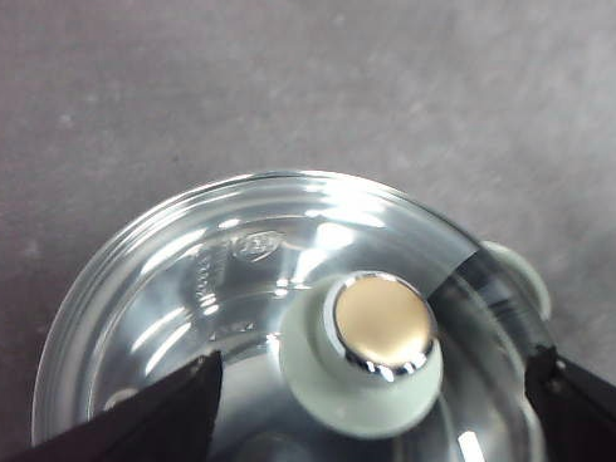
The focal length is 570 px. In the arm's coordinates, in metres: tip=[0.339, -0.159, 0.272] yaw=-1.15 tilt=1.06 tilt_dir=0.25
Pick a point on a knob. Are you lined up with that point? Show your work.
Knob: at (367, 349)
Where the gripper would land if lowered straight down: below the image
Error right in the image ~ 0.015 m
Error up in the image ~ 0.041 m
Image right, in the arm's axes = (cos(yaw), sin(yaw)) = (cos(-1.15), sin(-1.15)) = (0.408, -0.913)
Image up, in the arm's axes = (-sin(yaw), cos(yaw)) = (0.913, 0.408)
Move = error right * image right + error up * image up = 0.015 * (0.408, -0.913) + 0.041 * (0.913, 0.408) = (0.044, 0.003) m
Goal = tip + move = (0.339, -0.159) + (0.044, 0.003) = (0.383, -0.156) m
Distance to move = sqrt(0.044**2 + 0.003**2) = 0.044 m
Lined up (within 0.02 m)? 0.044 >= 0.02, so no
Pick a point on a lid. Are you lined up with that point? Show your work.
Lid: at (280, 352)
Where the gripper would land if lowered straight down: below the image
Error right in the image ~ -0.013 m
Error up in the image ~ 0.052 m
Image right, in the arm's axes = (cos(yaw), sin(yaw)) = (cos(-1.15), sin(-1.15)) = (0.408, -0.913)
Image up, in the arm's axes = (-sin(yaw), cos(yaw)) = (0.913, 0.408)
Move = error right * image right + error up * image up = -0.013 * (0.408, -0.913) + 0.052 * (0.913, 0.408) = (0.042, 0.033) m
Goal = tip + move = (0.339, -0.159) + (0.042, 0.033) = (0.381, -0.126) m
Distance to move = sqrt(0.042**2 + 0.033**2) = 0.053 m
Lined up (within 0.02 m)? 0.053 >= 0.02, so no
